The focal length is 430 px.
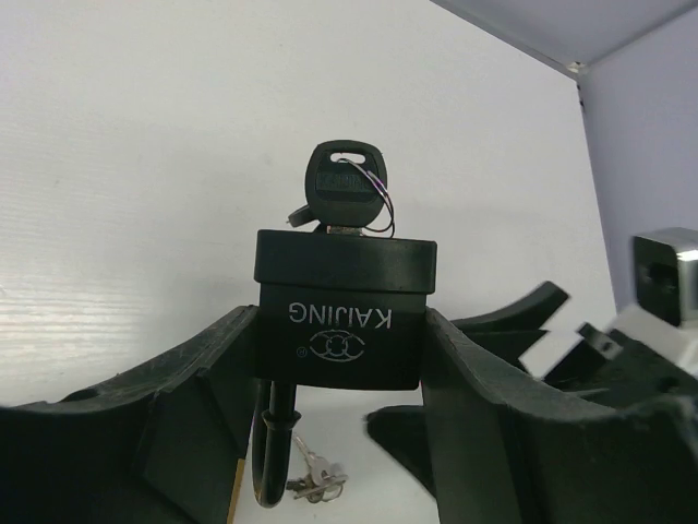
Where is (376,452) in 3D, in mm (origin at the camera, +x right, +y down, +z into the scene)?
(18, 147, 337)

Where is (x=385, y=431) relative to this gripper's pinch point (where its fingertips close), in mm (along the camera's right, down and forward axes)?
(17, 50, 20)

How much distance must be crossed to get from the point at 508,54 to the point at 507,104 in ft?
0.270

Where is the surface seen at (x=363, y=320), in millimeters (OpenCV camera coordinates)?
(3, 16, 128)

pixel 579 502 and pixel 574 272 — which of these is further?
pixel 574 272

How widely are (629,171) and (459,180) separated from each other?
14.58 inches

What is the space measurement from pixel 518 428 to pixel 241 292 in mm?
265

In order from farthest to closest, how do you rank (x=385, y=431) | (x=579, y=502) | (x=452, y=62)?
(x=452, y=62)
(x=385, y=431)
(x=579, y=502)

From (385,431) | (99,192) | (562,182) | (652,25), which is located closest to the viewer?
(385,431)

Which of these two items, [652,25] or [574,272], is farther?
[652,25]

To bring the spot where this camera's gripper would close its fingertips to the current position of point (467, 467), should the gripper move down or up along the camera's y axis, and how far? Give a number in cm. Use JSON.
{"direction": "down", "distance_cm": 2.3}

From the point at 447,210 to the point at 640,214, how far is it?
0.388 metres

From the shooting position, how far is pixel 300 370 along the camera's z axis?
0.129 m

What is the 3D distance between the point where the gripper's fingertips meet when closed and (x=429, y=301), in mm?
261

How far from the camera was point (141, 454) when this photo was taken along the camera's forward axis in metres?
0.064

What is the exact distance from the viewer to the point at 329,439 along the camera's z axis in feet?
1.040

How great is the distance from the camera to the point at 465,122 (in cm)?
48.3

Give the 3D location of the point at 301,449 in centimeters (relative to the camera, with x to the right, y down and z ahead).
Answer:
(-3.7, 13.0, 30.2)

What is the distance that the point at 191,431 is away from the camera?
8.3 centimetres

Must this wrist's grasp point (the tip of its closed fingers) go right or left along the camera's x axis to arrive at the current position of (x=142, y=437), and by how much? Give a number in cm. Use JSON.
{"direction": "left", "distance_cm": 2.7}

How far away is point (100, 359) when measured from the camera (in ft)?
0.812

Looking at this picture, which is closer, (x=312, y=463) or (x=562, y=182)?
(x=312, y=463)

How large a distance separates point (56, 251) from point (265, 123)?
174 millimetres

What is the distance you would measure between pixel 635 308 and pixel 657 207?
1.659 ft

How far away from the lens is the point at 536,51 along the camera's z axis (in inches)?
25.27

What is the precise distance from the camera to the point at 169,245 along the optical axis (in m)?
0.281

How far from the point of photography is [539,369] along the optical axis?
18.64 inches
